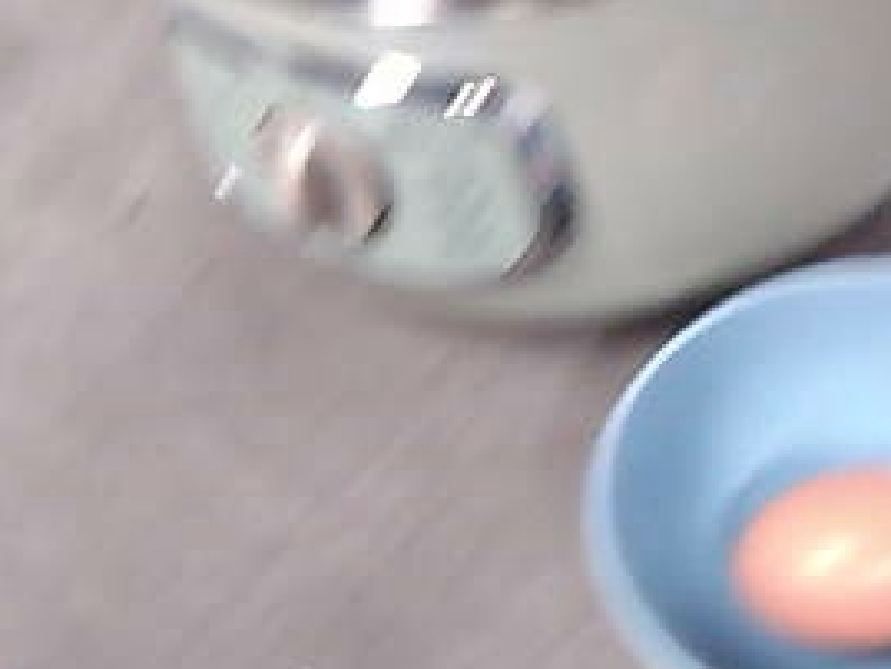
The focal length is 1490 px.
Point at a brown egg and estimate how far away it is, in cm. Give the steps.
Pixel: (869, 558)
Edge pixels: (869, 465), (869, 654)
Apparent span = 654 - 465 = 189 px
Physical span ~ 4.5 cm
Distance = focal length * physical span / apparent span = 1490 * 4.5 / 189 = 35.5 cm
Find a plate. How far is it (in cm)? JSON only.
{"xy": [687, 607], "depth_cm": 36.7}
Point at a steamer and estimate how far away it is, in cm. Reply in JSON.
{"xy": [654, 110], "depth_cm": 34.7}
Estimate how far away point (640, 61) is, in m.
0.336
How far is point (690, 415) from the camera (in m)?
0.374
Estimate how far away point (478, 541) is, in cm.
41.7
